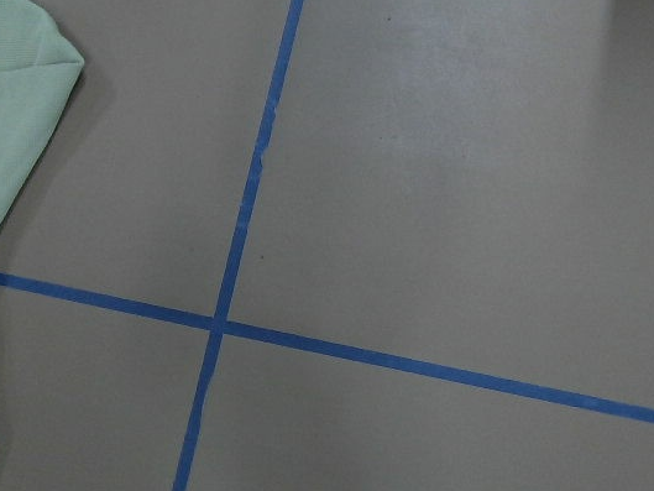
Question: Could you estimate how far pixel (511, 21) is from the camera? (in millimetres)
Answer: 452 millimetres

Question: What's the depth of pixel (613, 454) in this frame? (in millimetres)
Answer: 409 millimetres

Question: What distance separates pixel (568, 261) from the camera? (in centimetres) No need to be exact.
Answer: 43 centimetres

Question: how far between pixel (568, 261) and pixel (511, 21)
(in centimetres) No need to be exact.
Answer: 20 centimetres

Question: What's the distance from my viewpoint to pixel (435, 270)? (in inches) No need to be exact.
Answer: 17 inches

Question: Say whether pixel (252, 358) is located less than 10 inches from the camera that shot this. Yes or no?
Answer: no

